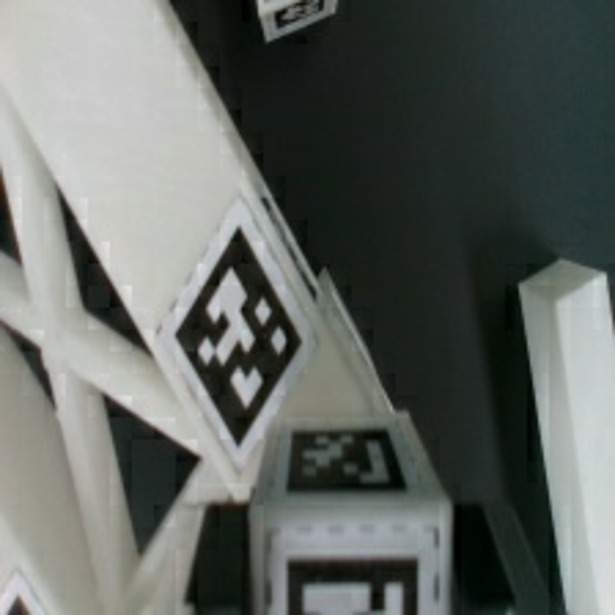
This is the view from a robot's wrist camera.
Q1. What is the true 3D distance from pixel [591, 344] to pixel [166, 221]? Round it. Answer in a sentence.
A1. The direct distance between pixel [591, 344] and pixel [166, 221] works out to 6 in.

Q2. closer to camera: pixel [166, 221] or pixel [561, 361]? Answer in a sentence.
A2. Of pixel [166, 221] and pixel [561, 361], the one in front from the camera's view is pixel [166, 221].

Q3. From the camera, how far is pixel [138, 83]? Round it. Answer in a sentence.
A3. Pixel [138, 83] sits 4 in from the camera.

Q4. Pixel [550, 457] is how far from the camera? Round it. Answer in a sentence.
A4. The range from the camera to pixel [550, 457] is 8 in.

